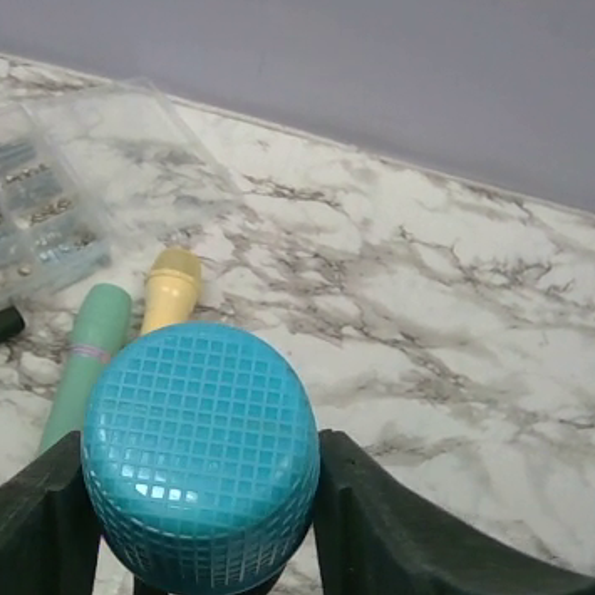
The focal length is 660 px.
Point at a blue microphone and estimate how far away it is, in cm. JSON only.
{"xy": [200, 431], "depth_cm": 11.5}
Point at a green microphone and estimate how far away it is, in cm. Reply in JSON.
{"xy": [99, 332], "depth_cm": 53.3}
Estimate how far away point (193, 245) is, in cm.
62.1
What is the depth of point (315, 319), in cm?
59.0
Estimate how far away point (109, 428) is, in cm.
11.6
